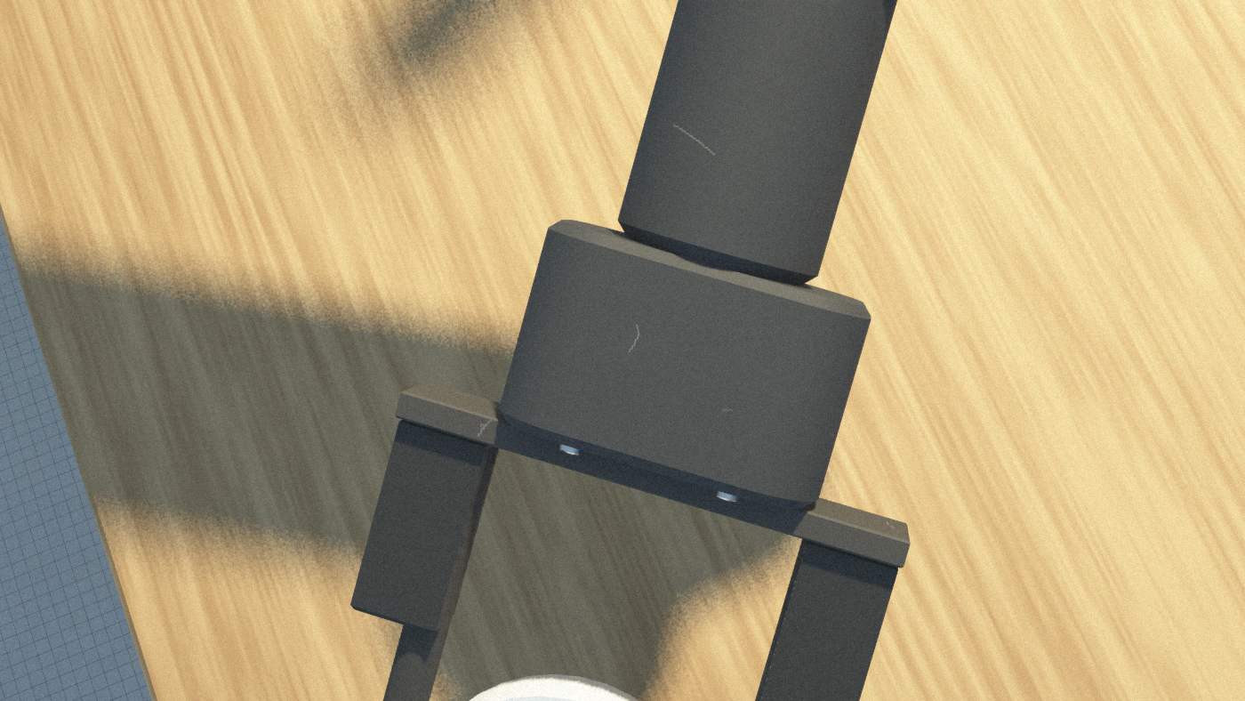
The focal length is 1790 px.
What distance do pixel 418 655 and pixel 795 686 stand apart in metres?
0.082

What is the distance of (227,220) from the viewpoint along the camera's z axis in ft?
1.794

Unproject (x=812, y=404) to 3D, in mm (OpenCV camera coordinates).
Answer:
(38, 11, 363)

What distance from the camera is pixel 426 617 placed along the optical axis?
387 mm

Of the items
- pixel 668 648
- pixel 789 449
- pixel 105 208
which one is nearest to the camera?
pixel 789 449

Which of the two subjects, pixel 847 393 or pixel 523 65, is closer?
pixel 847 393

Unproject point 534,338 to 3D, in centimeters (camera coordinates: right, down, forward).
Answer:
(-1.8, -0.2, 37.1)

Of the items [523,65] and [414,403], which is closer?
[414,403]

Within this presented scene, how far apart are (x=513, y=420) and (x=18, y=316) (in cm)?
125.1

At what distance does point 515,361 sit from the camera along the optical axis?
37.6cm

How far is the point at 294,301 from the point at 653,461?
0.671ft

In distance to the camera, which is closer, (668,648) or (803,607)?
(803,607)

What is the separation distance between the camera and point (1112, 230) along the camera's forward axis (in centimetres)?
53.1

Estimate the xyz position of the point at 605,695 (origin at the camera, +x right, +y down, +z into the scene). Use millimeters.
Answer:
(-4, 76, 394)

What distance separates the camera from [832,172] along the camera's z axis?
0.367m

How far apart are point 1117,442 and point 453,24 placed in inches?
9.43

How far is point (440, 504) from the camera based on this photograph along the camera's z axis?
1.264ft

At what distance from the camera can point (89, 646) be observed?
1427 millimetres

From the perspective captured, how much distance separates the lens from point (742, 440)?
0.363 m

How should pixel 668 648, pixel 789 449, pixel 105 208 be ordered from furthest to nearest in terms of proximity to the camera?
pixel 105 208, pixel 668 648, pixel 789 449

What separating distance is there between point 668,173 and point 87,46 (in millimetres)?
279

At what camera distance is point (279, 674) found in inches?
19.71
